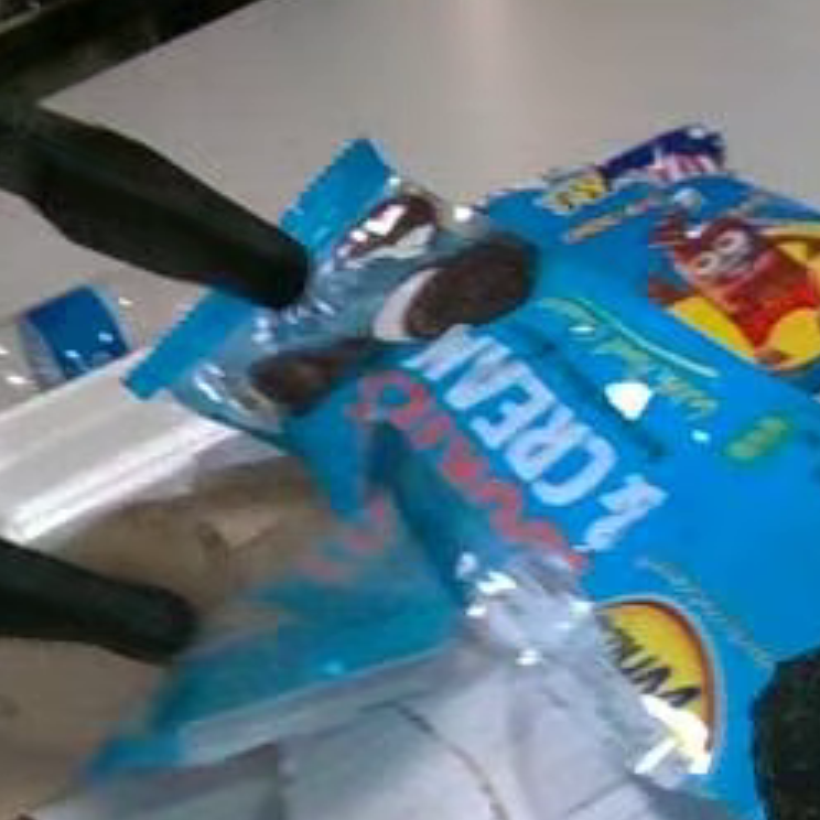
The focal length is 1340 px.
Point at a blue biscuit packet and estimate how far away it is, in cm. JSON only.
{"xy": [649, 514], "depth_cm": 23.6}
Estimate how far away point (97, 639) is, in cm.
24.8
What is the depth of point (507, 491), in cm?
25.4
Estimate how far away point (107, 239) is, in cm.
27.4
